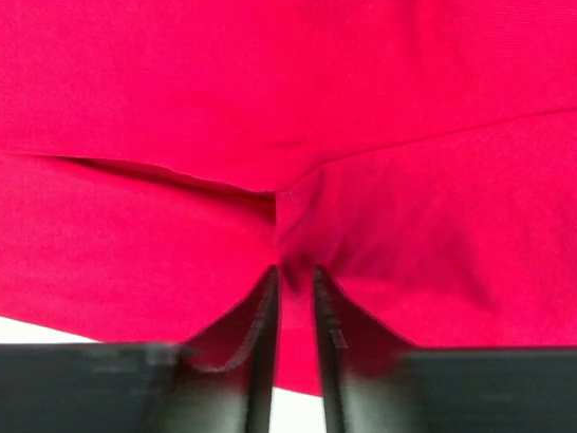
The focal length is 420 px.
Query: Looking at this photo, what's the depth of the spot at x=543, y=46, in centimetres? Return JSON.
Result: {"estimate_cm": 11.8}
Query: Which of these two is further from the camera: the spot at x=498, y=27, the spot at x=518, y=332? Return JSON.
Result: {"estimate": "spot at x=518, y=332"}
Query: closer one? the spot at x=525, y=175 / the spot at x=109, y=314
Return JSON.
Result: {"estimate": "spot at x=525, y=175"}
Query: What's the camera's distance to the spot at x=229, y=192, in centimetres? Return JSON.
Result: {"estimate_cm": 16.3}
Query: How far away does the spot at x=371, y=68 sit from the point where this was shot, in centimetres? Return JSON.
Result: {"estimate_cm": 13.0}
